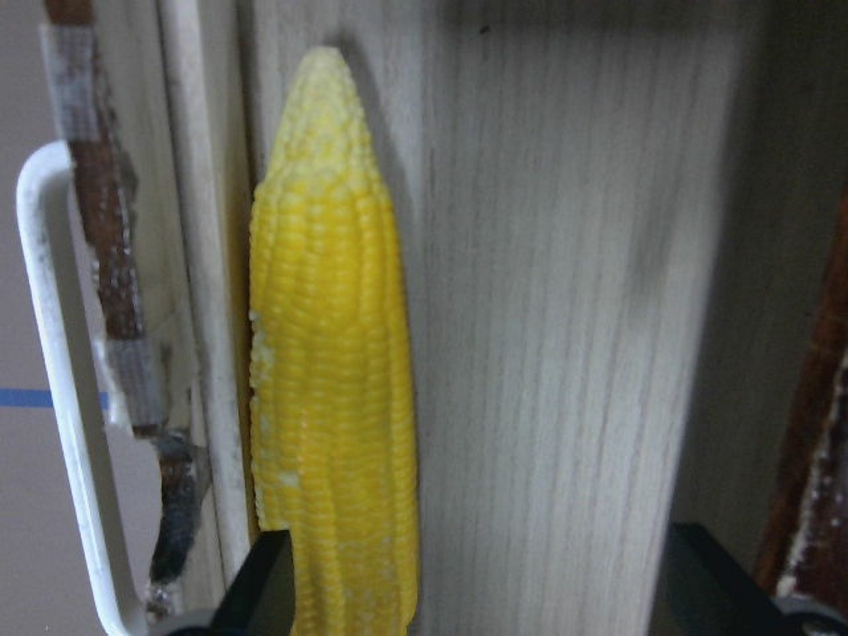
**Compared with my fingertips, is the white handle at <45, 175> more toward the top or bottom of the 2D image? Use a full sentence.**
The white handle at <45, 175> is closer to the top edge than the fingertips.

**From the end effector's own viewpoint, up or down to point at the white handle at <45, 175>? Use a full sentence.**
In my own camera frame, to point at the white handle at <45, 175> I have to go up.

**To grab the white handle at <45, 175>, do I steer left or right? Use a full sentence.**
Aligning the TCP with the white handle at <45, 175> requires a shift to the left.

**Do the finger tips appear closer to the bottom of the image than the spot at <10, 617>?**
No.

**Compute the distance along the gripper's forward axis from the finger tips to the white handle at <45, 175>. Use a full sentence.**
Along the tool axis, the white handle at <45, 175> sits beyond the tool tip by 0.6 centimeters.

